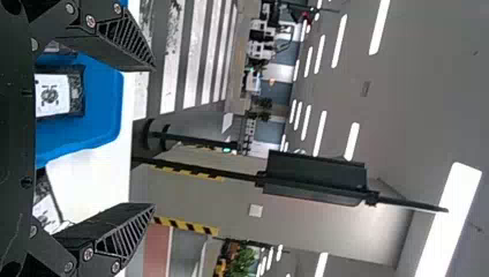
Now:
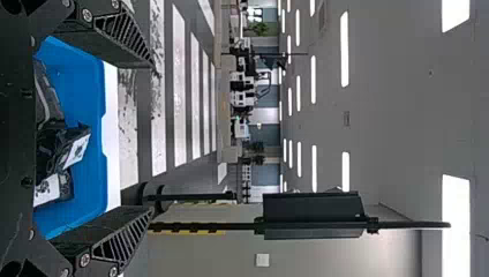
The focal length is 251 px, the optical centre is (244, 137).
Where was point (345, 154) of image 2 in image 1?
[355, 124]
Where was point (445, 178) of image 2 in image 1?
[456, 165]
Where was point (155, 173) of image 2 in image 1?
[162, 111]
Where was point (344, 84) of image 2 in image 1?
[372, 52]
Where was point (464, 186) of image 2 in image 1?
[475, 176]
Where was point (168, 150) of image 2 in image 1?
[179, 90]
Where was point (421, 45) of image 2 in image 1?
[476, 18]
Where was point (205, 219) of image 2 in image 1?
[207, 164]
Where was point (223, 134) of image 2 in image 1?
[234, 84]
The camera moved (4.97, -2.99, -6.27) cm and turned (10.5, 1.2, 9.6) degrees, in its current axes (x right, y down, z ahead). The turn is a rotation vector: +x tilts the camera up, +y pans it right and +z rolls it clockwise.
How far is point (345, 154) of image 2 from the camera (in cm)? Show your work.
In image 1: (355, 124)
Lens distortion: small
With the camera's turn undone = (355, 124) rotated by (-10.5, -1.2, -9.6) degrees = (349, 152)
Parallax in x = 349 - 345 = 4 px, too small to triangulate
Estimated depth ≈ 447.9 cm
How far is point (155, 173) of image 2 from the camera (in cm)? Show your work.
In image 1: (162, 111)
Lens distortion: small
With the camera's turn undone = (162, 111) rotated by (-10.5, -1.2, -9.6) degrees = (157, 172)
Parallax in x = 157 - 155 = 2 px, too small to triangulate
Estimated depth ≈ 277.4 cm
